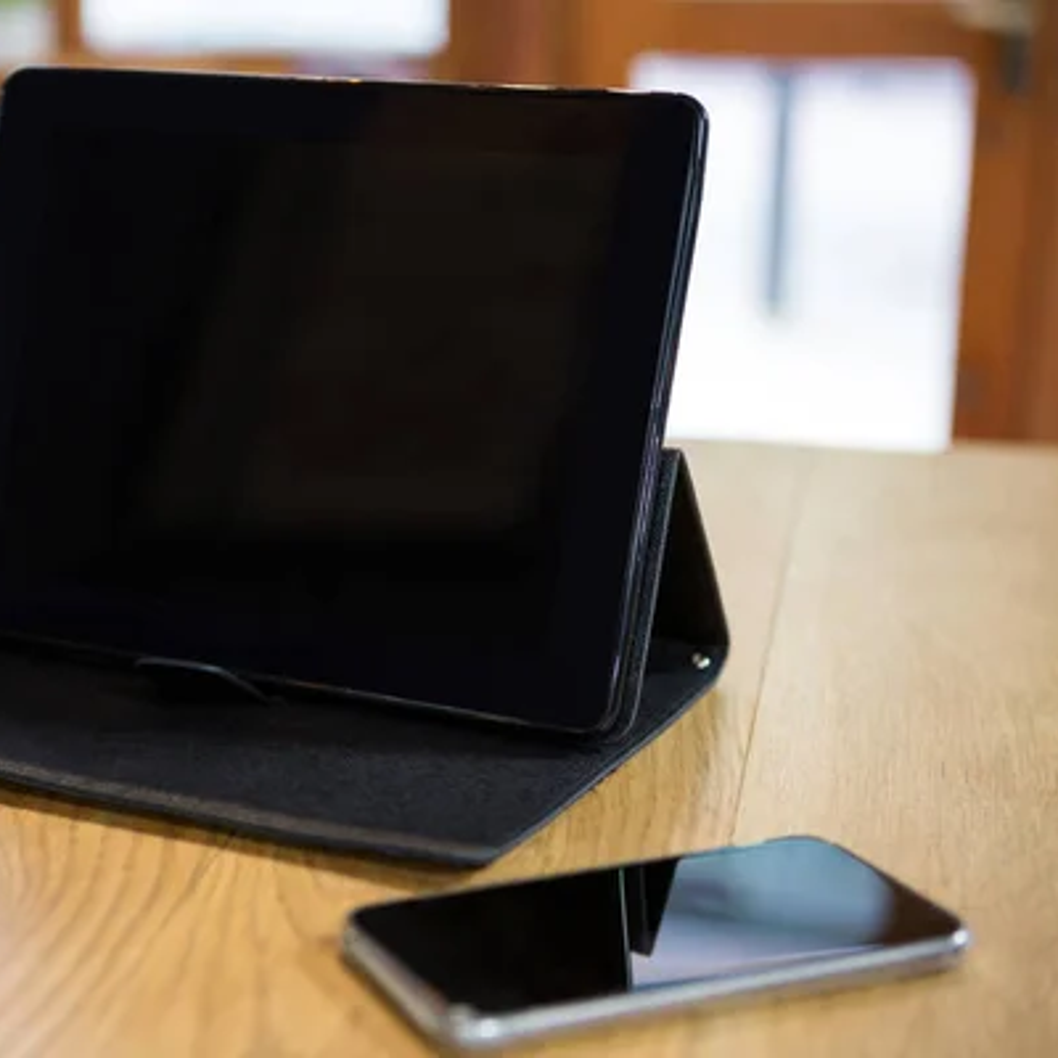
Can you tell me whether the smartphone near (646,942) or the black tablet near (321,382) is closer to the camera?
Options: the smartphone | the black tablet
the smartphone
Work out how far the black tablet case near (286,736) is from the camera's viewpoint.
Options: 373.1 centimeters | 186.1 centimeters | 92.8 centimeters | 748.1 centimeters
92.8 centimeters
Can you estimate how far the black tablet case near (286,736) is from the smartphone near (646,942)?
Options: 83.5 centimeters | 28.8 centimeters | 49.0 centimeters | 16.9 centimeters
16.9 centimeters
